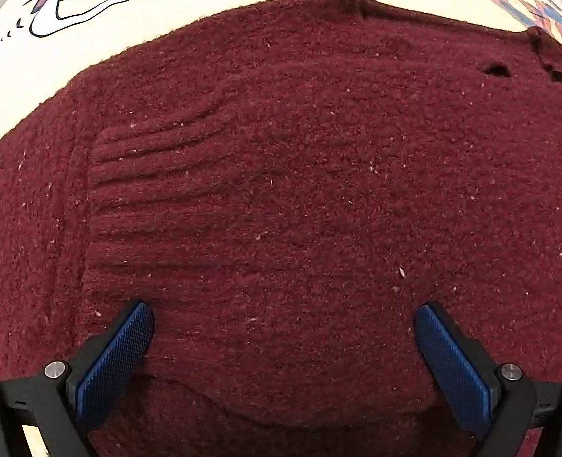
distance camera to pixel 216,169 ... 12.8cm
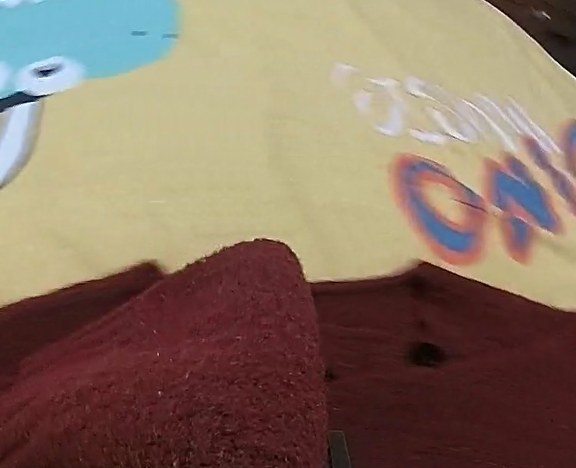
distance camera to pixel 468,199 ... 39.0cm
